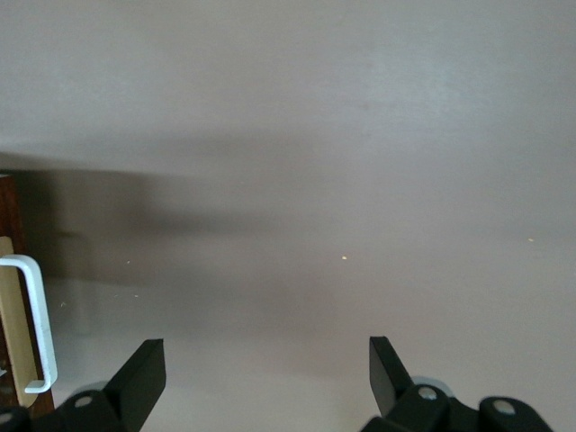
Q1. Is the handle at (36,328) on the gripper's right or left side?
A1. Left.

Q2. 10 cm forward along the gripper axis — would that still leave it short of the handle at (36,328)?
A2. Yes.

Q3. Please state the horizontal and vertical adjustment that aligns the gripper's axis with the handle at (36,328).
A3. 26.4 cm to the left; 8.6 cm down.

